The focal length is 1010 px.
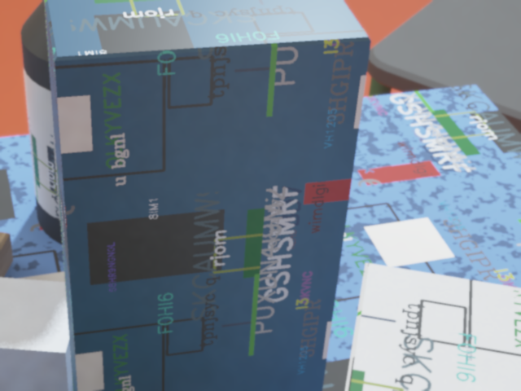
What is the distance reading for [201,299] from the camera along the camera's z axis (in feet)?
1.054

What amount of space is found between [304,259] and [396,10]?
214.9cm

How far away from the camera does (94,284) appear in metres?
0.307

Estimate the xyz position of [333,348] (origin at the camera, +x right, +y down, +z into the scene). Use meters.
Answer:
(0.031, 0.066, 0.435)

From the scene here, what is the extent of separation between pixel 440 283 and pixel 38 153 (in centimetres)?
28.8

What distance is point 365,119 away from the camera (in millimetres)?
586

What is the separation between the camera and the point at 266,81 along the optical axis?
0.278m

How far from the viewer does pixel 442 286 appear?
20.6 centimetres

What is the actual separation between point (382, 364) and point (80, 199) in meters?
0.128

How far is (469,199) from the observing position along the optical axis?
0.528 meters

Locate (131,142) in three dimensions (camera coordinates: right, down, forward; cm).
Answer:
(-3.6, -1.5, 28.0)

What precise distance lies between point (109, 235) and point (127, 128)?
37 mm

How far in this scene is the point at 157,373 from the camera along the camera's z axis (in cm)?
33.6

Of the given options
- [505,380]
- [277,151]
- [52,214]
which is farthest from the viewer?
[52,214]

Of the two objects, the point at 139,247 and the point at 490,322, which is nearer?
the point at 490,322

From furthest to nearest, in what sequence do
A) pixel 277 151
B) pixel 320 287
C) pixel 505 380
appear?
pixel 320 287
pixel 277 151
pixel 505 380

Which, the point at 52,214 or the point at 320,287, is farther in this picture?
the point at 52,214

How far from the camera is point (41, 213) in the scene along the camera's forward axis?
1.581ft

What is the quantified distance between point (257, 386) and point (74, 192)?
0.356ft

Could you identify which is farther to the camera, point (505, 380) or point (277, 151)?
point (277, 151)

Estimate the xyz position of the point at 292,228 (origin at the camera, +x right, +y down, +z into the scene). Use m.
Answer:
(0.010, 0.010, 0.313)

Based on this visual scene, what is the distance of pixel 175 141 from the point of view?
0.283 metres
